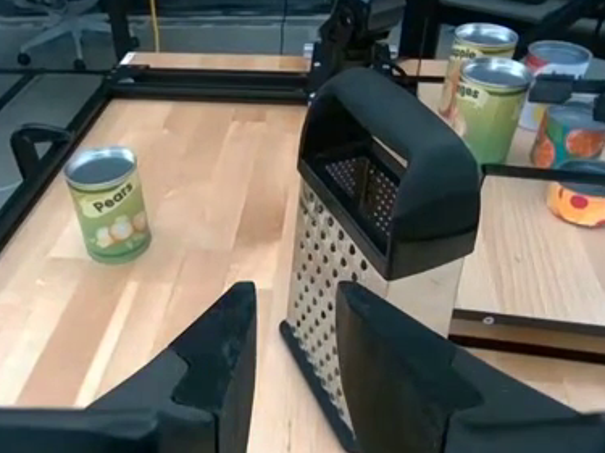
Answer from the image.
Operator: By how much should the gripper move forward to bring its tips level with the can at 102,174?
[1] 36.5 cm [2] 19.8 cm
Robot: [1]
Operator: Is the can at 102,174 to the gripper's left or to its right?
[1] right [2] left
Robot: [2]
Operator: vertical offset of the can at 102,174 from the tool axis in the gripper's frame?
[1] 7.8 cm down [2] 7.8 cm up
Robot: [1]
